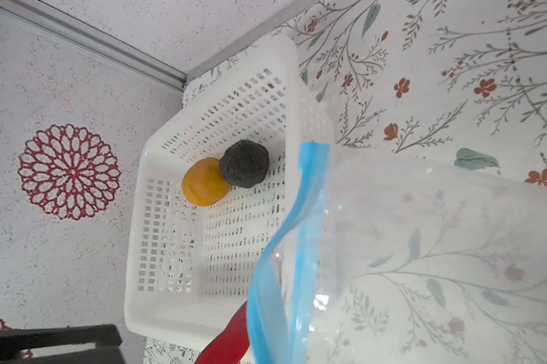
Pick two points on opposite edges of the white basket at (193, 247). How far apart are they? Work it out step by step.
Physical span: about 36.9 cm
Edge pixels: (137, 333), (291, 41)
Apparent span = sqrt((291 - 137)^2 + (333 - 41)^2) = 330 px
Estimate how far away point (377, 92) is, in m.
0.338
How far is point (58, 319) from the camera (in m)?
0.634
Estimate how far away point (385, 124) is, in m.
0.325
